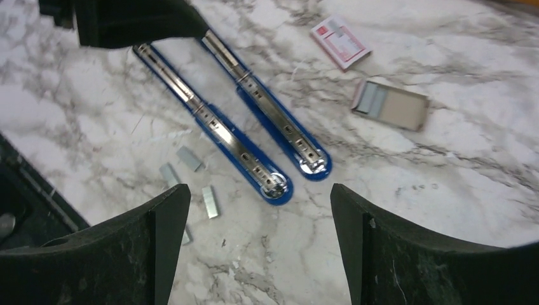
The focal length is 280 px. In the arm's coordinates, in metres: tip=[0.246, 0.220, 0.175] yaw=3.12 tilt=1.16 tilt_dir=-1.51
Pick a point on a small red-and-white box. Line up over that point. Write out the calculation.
Small red-and-white box: pixel (341, 44)
Where the gripper would land: (294, 211)
Offset right in the picture ~ 0.064 m
Offset up in the picture ~ 0.189 m
Picture right, in the arm's axes = (cos(yaw), sin(yaw)) = (cos(3.12), sin(3.12)) = (-1.000, 0.022)
Picture up, in the arm's axes = (-sin(yaw), cos(yaw)) = (-0.022, -1.000)
Move = offset right * picture right + offset up * picture up = 0.064 * (-1.000, 0.022) + 0.189 * (-0.022, -1.000) = (-0.068, -0.188) m
Goal = tip + move = (0.246, 0.220) + (-0.068, -0.188) = (0.178, 0.032) m
Length of the move = sqrt((-0.068)**2 + (-0.188)**2) = 0.200 m
Lined up to begin with (within 0.02 m)? 0.200 >= 0.02, so no
